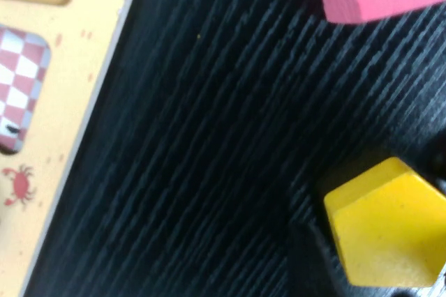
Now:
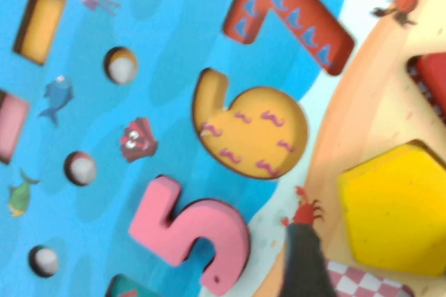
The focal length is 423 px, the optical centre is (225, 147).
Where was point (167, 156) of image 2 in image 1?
out of view
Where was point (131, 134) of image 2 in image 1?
out of view
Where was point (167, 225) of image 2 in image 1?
out of view
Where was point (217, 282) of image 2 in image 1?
out of view
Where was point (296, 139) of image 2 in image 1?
out of view
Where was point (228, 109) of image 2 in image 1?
out of view
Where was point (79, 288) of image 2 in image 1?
out of view
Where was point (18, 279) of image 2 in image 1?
out of view
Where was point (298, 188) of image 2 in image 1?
out of view
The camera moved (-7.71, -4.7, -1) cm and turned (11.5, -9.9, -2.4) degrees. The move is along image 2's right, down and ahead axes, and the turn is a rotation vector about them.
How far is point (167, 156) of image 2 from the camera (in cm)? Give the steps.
Match in image 1: out of view, so can't triangulate
Depth by eye ≈ 14.0 cm
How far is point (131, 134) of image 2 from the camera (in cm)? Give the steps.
Match in image 1: out of view, so can't triangulate
Depth by eye ≈ 14.2 cm
